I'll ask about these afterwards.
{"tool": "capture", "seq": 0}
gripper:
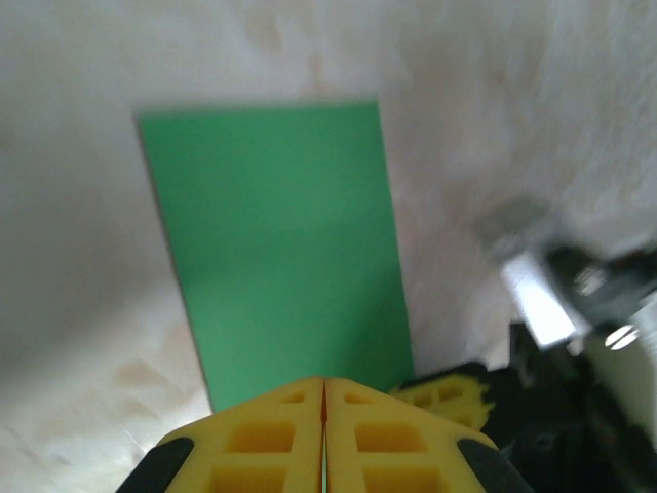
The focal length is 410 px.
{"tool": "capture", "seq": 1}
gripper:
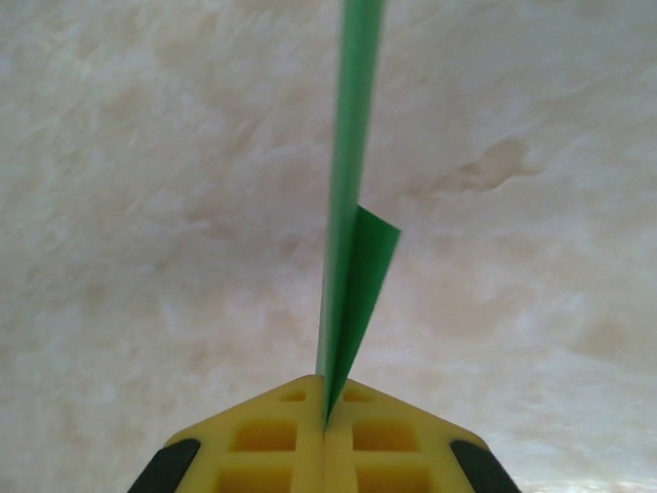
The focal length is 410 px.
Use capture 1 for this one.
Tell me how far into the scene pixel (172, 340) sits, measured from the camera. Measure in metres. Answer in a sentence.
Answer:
I'd estimate 0.329 m.
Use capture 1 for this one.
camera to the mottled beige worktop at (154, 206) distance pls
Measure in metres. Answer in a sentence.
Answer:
I'd estimate 0.349 m.
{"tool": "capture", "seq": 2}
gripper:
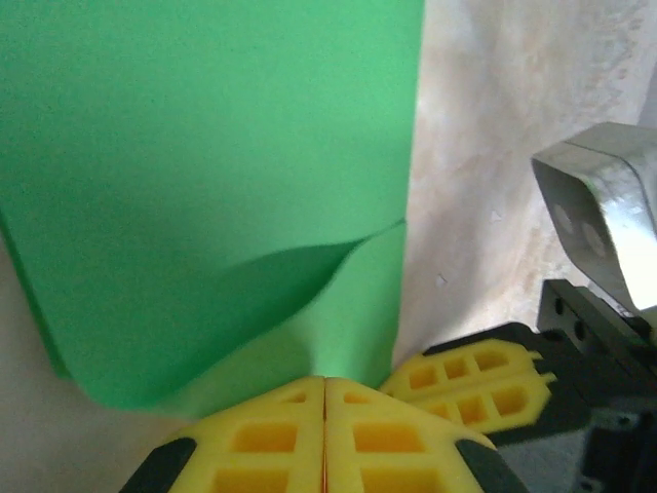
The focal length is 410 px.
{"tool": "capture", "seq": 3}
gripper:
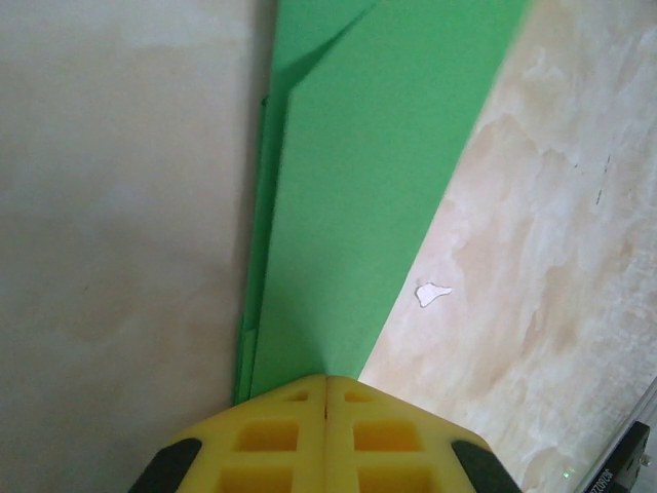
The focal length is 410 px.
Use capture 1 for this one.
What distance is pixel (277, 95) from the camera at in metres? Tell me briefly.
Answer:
Somewhere near 0.313 m.
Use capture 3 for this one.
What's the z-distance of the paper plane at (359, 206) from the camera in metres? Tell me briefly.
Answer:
Depth: 0.082 m.
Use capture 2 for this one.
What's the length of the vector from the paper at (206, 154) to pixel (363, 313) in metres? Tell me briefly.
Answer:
Just about 0.067 m.
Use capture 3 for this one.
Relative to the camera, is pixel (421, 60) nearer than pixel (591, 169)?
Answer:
yes
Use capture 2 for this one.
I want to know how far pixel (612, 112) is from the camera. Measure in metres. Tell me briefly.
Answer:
Roughly 0.347 m from the viewpoint.
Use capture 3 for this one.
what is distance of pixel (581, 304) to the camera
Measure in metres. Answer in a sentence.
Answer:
The camera is 0.191 m from pixel (581, 304).
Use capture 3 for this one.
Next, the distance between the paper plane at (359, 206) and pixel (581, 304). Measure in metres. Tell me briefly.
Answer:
Approximately 0.163 m.
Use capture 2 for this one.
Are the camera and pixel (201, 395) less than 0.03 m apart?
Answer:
no
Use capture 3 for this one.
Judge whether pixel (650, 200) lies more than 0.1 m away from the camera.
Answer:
yes
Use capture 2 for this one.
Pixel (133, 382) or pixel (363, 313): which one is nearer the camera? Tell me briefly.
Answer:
Pixel (133, 382), by the look of it.
